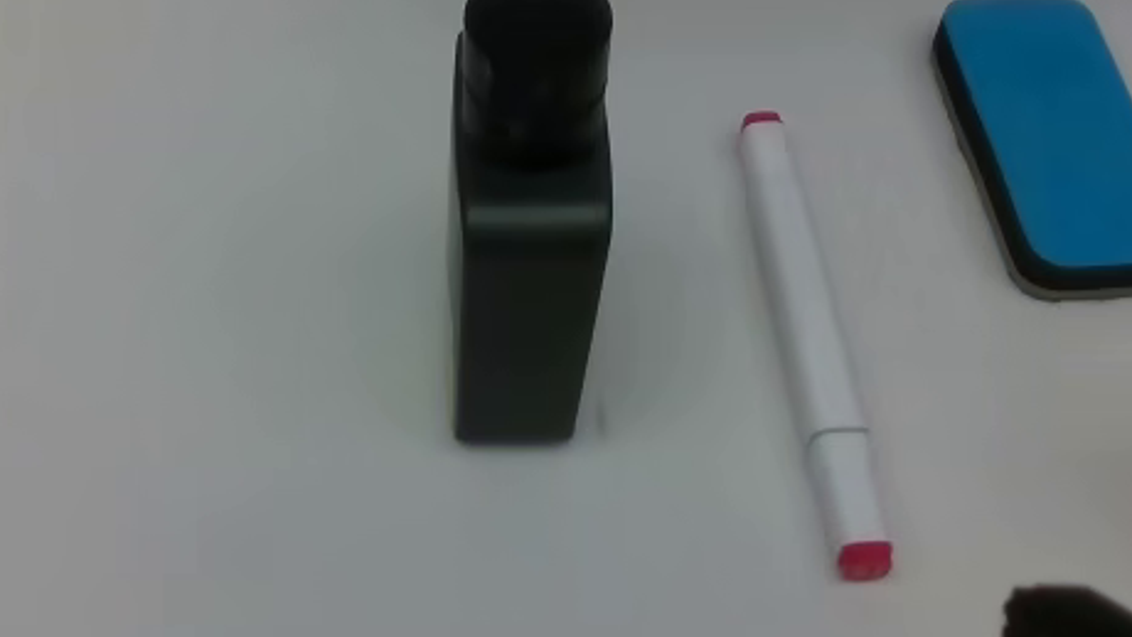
Planning a pinch grasp on the white marker located at (x=805, y=338): how wide is it? Tell me briefly.
Probably around 1.7 cm.
The upright dark green pump bottle located at (x=535, y=232) — depth? Tell me briefly.
The camera is 33.2 cm from the upright dark green pump bottle located at (x=535, y=232).
What distance separates the blue eraser block located at (x=1064, y=136) from the upright dark green pump bottle located at (x=535, y=232)? Tell me briefly.
That's roughly 21.7 cm.
